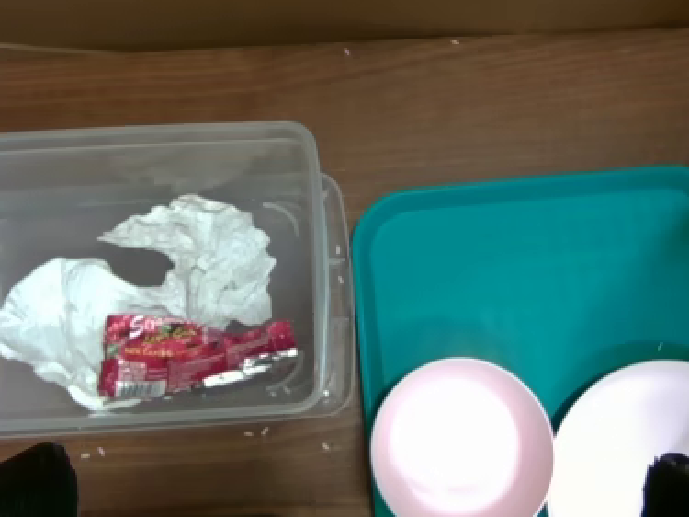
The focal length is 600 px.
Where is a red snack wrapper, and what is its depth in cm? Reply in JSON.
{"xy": [169, 356], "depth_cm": 42.2}
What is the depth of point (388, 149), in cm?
49.6
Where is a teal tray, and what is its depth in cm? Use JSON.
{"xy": [566, 278], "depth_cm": 46.5}
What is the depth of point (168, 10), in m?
0.478
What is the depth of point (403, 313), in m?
0.458
